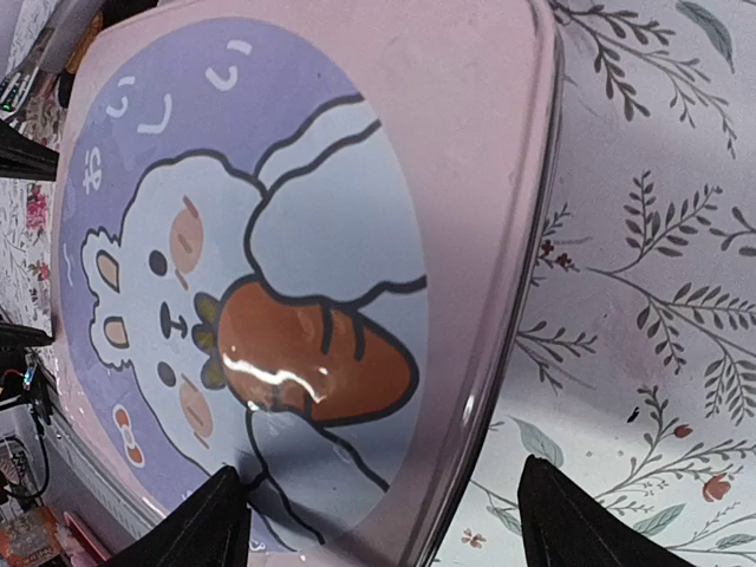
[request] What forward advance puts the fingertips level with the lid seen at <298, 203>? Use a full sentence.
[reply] Along the tool axis, the lid seen at <298, 203> sits beyond the tool tip by 14 millimeters.
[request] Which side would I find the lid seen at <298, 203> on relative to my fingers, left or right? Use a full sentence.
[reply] To grasp the lid seen at <298, 203>, the jaws have to slide left.
